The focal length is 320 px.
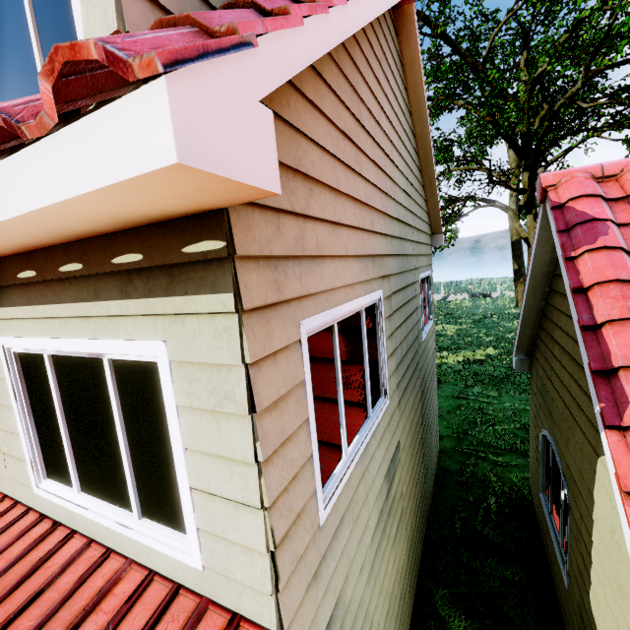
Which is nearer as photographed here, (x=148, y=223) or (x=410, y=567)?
(x=148, y=223)

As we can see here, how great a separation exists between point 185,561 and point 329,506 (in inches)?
37.6

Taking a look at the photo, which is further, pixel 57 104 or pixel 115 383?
pixel 115 383

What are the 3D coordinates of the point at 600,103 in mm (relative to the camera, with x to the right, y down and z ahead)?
(9660, -7133, 10641)

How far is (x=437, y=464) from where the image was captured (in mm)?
8938

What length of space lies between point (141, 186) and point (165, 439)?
153 cm

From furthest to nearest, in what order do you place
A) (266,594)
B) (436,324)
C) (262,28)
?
1. (436,324)
2. (266,594)
3. (262,28)

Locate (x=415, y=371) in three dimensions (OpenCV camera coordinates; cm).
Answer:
(184, 103, 575)

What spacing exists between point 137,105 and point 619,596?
4796 millimetres

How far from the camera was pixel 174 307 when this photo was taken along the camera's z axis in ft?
5.21

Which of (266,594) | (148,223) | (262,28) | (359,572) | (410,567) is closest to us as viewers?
(262,28)

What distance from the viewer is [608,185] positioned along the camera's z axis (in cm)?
353

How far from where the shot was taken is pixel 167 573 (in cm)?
204

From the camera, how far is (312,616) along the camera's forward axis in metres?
1.97

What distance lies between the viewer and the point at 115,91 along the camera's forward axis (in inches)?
45.3

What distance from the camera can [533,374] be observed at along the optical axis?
6605mm

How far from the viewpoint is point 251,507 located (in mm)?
1614

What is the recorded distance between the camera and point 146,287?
65.7 inches

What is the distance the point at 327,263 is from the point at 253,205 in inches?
34.4

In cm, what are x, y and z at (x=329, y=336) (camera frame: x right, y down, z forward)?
(11, 16, 243)

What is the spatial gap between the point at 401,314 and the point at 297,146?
3225 millimetres

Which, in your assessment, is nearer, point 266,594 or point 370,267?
point 266,594

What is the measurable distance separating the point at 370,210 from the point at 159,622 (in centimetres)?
359
